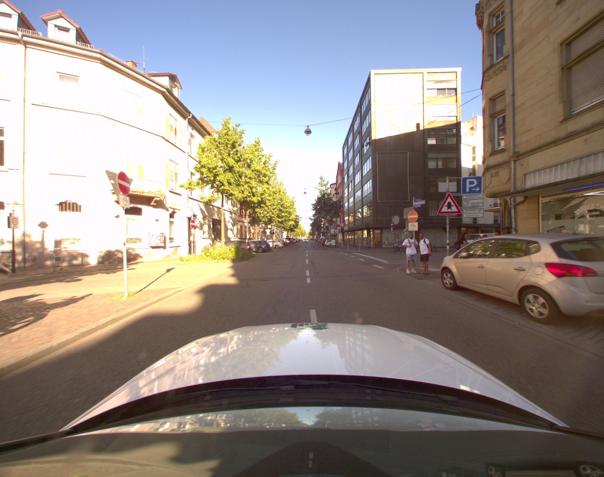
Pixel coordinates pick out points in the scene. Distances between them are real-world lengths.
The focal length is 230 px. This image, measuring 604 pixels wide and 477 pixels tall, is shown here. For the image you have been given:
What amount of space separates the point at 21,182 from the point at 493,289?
22486mm

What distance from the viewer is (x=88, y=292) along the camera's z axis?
22.1 feet

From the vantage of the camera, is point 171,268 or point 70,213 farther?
point 70,213

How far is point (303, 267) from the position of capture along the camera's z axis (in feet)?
38.4

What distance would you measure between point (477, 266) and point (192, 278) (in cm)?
930

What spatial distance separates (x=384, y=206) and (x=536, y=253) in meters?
26.0

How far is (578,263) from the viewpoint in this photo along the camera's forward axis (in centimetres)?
371

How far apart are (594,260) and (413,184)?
27990 mm

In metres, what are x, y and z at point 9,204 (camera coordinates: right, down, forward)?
(-14.79, -1.62, 11.25)

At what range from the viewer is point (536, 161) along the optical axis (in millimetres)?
8287

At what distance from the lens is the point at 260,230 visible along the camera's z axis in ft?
174

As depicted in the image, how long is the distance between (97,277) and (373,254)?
18.5 metres

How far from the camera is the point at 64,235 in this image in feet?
45.8

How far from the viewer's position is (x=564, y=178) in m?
6.58

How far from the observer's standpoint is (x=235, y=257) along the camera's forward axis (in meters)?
16.2

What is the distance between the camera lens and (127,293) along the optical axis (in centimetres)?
628

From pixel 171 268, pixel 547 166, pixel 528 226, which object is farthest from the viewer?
pixel 171 268

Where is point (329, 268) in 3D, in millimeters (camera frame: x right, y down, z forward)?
(1164, 1548, 11240)

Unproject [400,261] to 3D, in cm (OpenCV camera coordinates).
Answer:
(588, 152, 1408)

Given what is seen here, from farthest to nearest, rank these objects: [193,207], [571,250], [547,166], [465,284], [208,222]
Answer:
1. [208,222]
2. [193,207]
3. [547,166]
4. [465,284]
5. [571,250]

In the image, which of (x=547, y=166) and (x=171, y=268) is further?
(x=171, y=268)

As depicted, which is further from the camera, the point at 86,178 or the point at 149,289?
the point at 86,178

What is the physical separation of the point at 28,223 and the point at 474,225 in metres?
42.7
